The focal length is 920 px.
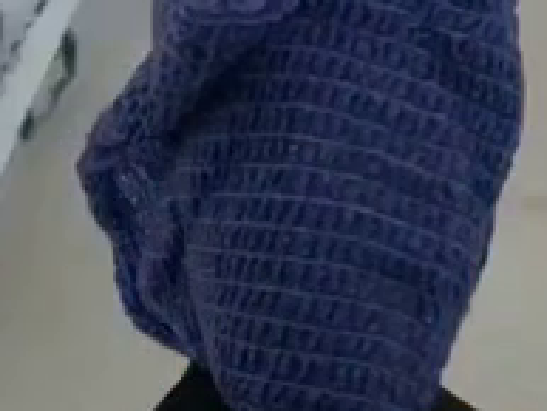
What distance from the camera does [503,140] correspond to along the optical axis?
9.2cm

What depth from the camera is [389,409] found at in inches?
3.23

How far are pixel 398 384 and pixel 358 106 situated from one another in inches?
1.00

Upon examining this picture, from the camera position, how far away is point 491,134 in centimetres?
9.1

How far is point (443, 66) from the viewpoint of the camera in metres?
0.089

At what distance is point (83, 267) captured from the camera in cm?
21.4

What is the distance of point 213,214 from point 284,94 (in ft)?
0.043

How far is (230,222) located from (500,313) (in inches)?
6.89

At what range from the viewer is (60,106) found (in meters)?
0.212

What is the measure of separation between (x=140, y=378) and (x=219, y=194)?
140 millimetres

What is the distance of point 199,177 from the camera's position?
89 mm

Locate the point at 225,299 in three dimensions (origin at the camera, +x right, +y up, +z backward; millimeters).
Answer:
(-5, -9, -86)

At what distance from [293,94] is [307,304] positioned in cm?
2.0

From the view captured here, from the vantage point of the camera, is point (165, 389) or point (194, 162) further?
point (165, 389)

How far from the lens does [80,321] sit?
21.4cm

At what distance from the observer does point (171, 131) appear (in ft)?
0.300

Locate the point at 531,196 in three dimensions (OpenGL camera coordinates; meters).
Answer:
(0.068, 0.002, -0.250)

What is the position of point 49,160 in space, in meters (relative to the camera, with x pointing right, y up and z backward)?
(-0.053, 0.010, -0.212)

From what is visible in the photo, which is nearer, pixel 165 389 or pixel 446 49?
pixel 446 49
